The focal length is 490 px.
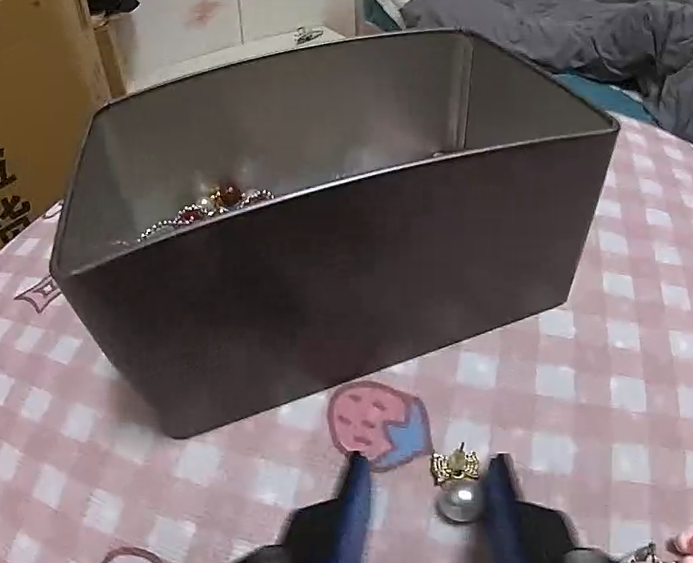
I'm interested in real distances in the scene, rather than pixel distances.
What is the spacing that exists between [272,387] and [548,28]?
46.73 inches

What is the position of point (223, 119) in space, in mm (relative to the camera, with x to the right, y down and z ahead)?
(-46, -60, 172)

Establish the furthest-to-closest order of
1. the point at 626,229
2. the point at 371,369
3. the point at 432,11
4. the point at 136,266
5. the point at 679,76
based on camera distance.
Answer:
the point at 432,11 > the point at 679,76 > the point at 626,229 > the point at 371,369 > the point at 136,266

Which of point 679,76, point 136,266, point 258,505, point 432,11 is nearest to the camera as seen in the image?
point 136,266

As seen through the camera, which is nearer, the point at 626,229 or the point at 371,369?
the point at 371,369

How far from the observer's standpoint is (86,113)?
735 mm

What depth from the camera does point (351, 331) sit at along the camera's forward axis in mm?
130

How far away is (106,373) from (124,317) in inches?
2.70

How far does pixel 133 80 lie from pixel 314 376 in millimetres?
1495

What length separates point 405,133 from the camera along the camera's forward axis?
202mm

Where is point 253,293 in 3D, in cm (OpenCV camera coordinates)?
(-2.1, 0.2, 10.9)

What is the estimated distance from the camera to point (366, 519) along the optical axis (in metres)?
0.10

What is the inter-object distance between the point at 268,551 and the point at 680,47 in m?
1.12

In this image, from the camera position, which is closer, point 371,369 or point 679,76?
point 371,369

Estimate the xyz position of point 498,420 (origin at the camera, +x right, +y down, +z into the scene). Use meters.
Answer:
(0.042, 0.039, 0.130)

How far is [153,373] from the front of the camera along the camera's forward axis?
4.50 inches

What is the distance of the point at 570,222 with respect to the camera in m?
0.13

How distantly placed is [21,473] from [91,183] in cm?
9.5

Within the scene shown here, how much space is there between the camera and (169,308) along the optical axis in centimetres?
10.3

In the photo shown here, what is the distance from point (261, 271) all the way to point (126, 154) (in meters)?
0.09

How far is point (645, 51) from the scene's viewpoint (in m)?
0.87

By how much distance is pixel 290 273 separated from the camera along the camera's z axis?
0.357 feet

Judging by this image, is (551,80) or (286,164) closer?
(551,80)
